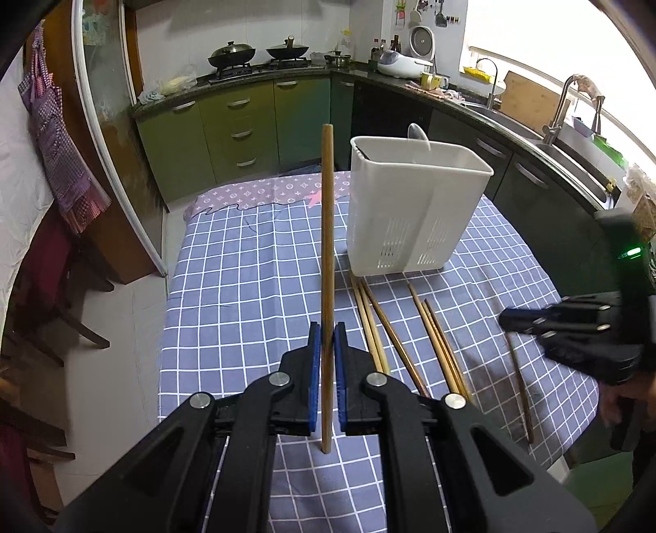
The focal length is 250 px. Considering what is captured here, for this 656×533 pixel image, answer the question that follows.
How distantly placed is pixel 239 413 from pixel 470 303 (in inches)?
12.21

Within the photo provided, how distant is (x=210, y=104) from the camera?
1.146 m

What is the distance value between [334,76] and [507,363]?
173.9 cm

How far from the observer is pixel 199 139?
1277 mm

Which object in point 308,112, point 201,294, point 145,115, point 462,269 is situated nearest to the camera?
point 201,294

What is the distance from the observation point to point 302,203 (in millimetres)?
406

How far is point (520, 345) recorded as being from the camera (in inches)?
9.66

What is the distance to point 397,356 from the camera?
248 millimetres

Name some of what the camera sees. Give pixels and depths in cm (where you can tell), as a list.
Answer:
- white utensil holder (409, 217): 23.8 cm
- spoon (417, 133): 22.7 cm
- chair (49, 286)
- wooden chopstick (326, 246)
- sink counter (566, 152)

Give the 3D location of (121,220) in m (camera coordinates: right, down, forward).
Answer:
(-0.959, -0.224, 0.884)

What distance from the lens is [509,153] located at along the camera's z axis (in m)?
0.617

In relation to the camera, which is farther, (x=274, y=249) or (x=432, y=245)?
(x=274, y=249)

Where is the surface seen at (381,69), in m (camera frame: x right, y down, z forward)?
(0.341, -1.206, 1.150)

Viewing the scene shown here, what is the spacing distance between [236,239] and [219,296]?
100mm

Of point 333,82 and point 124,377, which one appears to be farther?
point 333,82

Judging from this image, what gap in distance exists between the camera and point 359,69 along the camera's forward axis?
1.340 meters

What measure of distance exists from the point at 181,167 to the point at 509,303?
5.747 ft

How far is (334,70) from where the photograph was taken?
1.278 metres
